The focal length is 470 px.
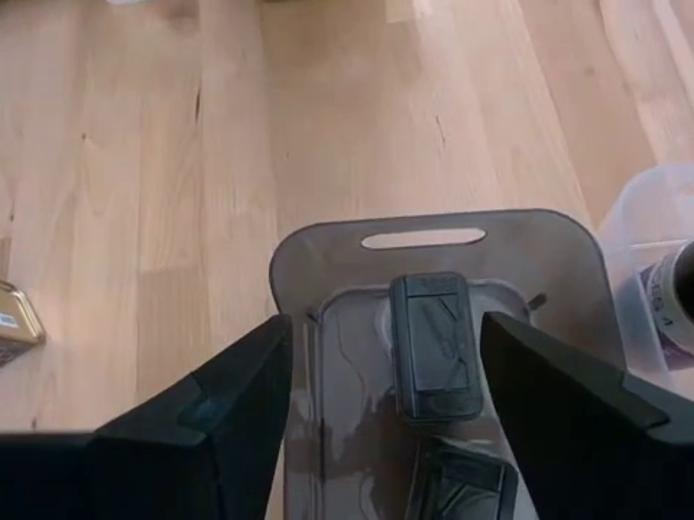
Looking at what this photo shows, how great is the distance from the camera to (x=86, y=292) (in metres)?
0.298

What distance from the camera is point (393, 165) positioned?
12.00 inches

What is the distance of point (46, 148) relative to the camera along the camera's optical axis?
13.34 inches

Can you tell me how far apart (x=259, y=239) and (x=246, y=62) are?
5.59 inches

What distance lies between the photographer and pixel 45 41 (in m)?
0.374

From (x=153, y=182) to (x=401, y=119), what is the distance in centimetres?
17.4

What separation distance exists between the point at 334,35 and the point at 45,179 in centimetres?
23.4

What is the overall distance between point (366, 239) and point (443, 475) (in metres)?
0.104

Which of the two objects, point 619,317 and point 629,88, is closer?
point 619,317

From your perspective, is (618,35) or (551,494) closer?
(551,494)

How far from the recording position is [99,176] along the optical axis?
32.6 cm

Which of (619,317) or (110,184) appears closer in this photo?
(619,317)

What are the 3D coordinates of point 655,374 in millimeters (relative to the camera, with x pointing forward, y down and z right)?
(176, 43, 115)

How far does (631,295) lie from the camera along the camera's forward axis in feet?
0.618

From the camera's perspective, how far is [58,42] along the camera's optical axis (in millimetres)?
372

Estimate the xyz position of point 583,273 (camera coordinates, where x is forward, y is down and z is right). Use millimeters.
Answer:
(207, 6, 104)

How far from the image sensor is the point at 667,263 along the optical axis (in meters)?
0.181
